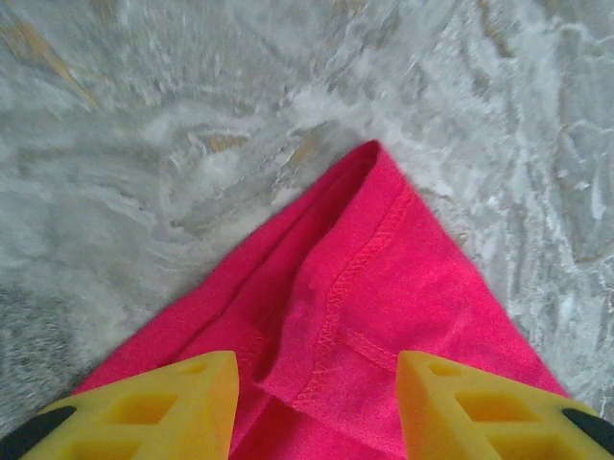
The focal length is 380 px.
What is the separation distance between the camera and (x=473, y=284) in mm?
169

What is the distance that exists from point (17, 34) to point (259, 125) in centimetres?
6.5

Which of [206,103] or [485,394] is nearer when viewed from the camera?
[485,394]

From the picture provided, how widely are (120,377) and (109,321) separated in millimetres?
16

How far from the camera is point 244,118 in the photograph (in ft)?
0.398

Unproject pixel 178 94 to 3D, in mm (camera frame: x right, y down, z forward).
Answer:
(-40, -41, 111)

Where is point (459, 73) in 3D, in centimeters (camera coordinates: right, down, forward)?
(6.4, -6.9, 16.3)

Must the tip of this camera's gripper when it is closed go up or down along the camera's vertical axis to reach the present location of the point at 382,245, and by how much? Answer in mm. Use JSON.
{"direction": "up", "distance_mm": 30}

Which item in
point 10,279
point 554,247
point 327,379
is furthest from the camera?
point 554,247

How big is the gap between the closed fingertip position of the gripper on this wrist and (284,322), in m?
0.029

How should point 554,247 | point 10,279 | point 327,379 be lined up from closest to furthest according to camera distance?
point 10,279 < point 327,379 < point 554,247

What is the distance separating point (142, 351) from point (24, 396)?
1.23 inches

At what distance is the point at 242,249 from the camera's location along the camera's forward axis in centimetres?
12.5

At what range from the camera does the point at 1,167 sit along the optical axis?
3.70 inches

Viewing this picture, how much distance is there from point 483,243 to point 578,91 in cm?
10.8

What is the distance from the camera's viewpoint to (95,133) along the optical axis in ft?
0.337

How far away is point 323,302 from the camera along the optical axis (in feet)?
0.416

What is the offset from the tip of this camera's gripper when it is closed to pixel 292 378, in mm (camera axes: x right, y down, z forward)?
(-7, 9, 20)

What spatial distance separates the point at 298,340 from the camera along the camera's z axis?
118 mm

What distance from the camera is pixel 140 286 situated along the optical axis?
0.113 meters

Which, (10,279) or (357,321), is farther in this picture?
(357,321)

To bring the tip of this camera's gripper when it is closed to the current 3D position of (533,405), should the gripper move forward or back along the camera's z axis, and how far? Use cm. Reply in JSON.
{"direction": "back", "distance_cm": 2.9}

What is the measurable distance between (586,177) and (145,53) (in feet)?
0.795

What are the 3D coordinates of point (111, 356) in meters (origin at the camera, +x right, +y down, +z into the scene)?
(-0.059, 0.037, 0.110)

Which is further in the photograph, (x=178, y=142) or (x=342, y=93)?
(x=342, y=93)

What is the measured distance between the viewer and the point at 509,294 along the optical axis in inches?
7.90

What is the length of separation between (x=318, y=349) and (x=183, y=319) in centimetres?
4.4
